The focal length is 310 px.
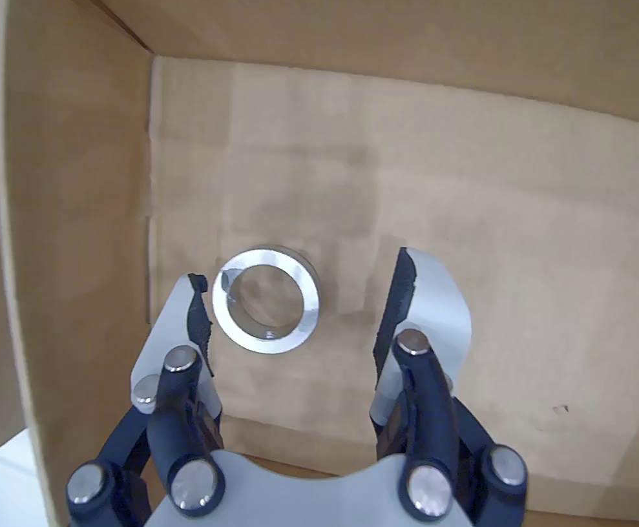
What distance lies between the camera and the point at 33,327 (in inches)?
3.97

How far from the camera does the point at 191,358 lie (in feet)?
0.28

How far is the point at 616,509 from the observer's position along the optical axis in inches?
6.12

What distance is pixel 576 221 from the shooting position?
130 mm

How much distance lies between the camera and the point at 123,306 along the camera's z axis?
14.0cm

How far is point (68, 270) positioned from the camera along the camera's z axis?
11.1 cm

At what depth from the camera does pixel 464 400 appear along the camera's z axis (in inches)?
6.11

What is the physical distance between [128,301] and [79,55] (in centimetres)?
9.9

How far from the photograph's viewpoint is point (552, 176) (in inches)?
5.03

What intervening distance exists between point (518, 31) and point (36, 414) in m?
0.20

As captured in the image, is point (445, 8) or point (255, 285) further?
point (255, 285)

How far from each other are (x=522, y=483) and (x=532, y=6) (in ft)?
0.39

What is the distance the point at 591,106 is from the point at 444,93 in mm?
58

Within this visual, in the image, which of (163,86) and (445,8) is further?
(163,86)

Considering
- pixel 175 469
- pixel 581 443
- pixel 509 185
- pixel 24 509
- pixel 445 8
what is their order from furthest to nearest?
pixel 24 509 > pixel 581 443 > pixel 509 185 > pixel 445 8 > pixel 175 469

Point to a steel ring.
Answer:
(267, 340)

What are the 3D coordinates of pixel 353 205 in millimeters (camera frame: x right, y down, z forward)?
(13, -26, 141)

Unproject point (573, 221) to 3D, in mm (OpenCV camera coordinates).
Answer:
(109, -18, 130)
